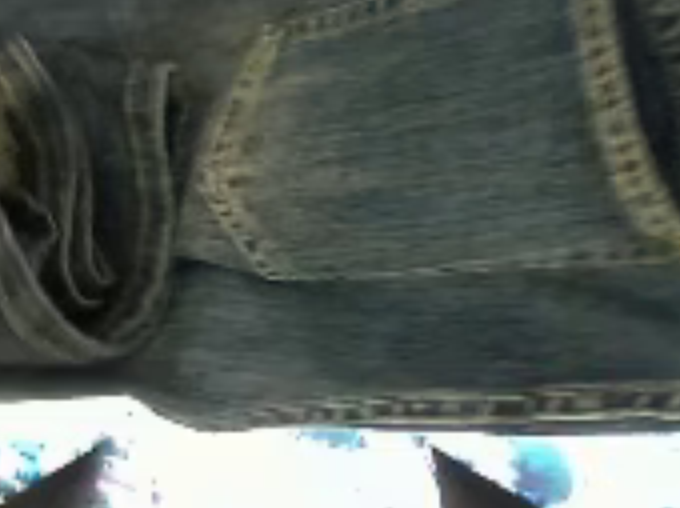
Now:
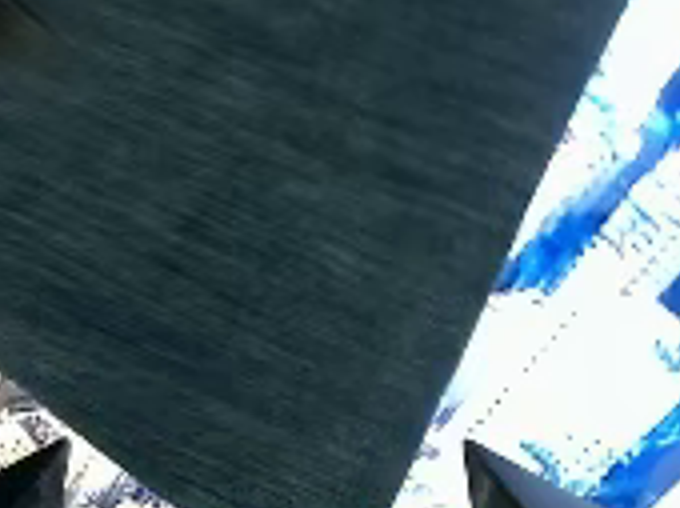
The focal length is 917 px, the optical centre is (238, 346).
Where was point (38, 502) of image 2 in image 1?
on the gripper
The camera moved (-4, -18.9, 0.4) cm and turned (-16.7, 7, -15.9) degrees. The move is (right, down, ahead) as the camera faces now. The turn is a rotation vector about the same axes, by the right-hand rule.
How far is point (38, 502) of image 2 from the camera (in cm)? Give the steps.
Same point in image 1: it moves with the camera, so can't triangulate
Depth by eye ≈ 14.5 cm
